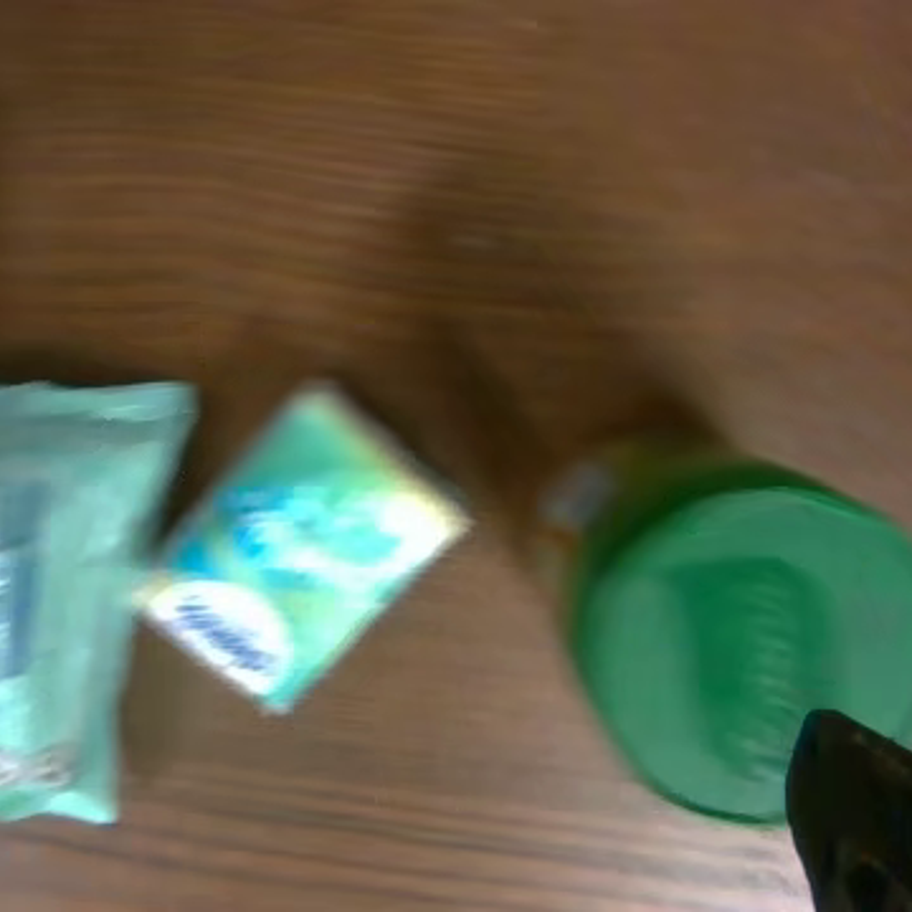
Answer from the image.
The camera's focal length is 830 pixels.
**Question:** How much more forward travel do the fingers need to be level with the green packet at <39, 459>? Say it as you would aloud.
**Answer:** Twelve centimetres.

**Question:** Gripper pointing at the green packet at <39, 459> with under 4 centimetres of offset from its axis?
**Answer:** Nope.

